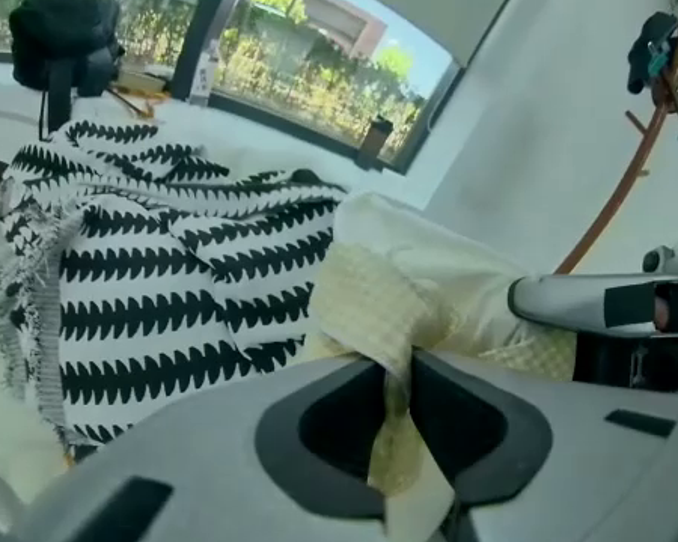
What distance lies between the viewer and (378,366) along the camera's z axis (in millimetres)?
98

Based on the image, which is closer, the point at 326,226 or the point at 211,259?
the point at 211,259

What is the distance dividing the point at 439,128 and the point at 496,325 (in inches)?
34.36

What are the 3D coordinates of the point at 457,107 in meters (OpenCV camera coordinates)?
(0.407, -0.591, 0.620)

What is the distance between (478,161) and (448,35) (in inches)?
18.86

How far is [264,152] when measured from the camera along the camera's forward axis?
45.7 centimetres

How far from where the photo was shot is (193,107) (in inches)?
23.39

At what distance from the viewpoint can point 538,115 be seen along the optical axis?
50.3 cm

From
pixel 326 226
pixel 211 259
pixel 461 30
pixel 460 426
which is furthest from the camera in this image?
pixel 461 30

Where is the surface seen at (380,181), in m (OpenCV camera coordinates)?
(0.146, -0.331, 0.789)

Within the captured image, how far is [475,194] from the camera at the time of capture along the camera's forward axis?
72.1 centimetres

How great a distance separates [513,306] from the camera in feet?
0.363

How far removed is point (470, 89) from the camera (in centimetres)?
55.9

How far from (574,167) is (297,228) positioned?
3.730 ft

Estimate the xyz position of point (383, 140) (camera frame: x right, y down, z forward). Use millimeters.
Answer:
(151, -484, 751)

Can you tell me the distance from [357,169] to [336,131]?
0.198 meters

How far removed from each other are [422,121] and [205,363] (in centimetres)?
99.9

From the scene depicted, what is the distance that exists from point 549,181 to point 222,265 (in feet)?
3.834

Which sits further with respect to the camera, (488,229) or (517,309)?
(488,229)

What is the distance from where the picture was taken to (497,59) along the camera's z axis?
44.1cm

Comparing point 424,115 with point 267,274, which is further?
point 424,115

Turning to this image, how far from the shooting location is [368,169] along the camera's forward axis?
82.5cm

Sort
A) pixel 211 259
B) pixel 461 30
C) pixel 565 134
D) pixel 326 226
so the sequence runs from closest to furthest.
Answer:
pixel 211 259 → pixel 326 226 → pixel 461 30 → pixel 565 134
